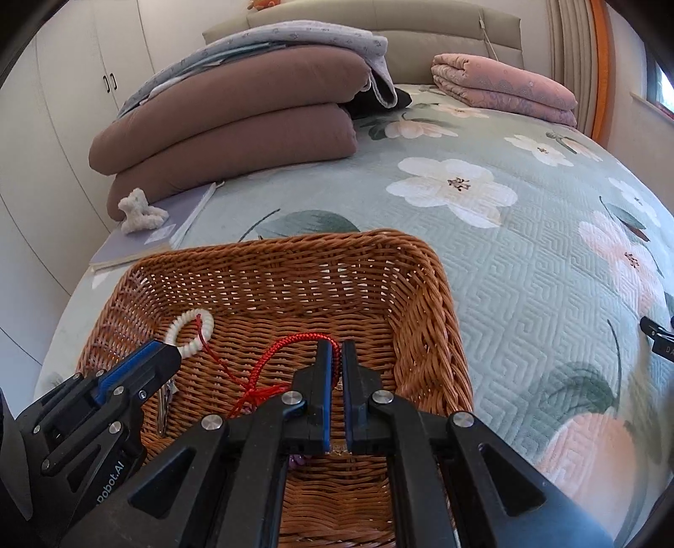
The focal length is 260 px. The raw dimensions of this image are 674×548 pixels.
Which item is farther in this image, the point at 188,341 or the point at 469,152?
the point at 469,152

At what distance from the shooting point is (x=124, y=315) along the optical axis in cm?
18.8

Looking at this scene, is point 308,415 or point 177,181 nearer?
point 308,415

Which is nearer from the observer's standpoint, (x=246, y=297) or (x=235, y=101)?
(x=246, y=297)

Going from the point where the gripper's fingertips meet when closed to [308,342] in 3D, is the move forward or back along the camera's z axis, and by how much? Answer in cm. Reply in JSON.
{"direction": "forward", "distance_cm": 5.5}

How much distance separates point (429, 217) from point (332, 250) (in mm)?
162

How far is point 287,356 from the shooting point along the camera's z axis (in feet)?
0.58

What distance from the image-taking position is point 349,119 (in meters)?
0.41

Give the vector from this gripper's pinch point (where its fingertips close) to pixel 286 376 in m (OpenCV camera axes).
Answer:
(-0.035, 0.029, 0.037)

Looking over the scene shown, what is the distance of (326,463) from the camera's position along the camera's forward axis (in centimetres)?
12.9

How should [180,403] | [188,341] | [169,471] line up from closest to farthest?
[169,471], [180,403], [188,341]

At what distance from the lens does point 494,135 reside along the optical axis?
0.48m

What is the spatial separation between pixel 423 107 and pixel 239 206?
73.0 centimetres

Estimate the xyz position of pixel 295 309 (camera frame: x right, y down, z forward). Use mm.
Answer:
(-32, 23, 206)

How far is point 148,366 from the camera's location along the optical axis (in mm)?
107

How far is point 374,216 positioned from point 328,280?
14.0cm

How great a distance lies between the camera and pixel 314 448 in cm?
6.5

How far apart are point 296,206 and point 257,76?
0.26 metres

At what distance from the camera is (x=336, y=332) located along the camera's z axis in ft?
0.63

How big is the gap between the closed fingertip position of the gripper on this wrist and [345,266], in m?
0.07

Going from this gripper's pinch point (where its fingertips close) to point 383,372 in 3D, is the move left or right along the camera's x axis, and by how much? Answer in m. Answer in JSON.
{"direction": "right", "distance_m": 0.032}

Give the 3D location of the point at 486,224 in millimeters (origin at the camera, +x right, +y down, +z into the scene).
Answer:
(179, -67, 266)

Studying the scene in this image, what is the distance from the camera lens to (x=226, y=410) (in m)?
0.15

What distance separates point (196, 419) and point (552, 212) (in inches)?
18.75

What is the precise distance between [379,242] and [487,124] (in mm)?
693

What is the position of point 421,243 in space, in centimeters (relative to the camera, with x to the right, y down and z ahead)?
(5.8, -2.5, 16.8)

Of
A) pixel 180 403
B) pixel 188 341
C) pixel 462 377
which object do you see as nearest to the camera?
pixel 462 377
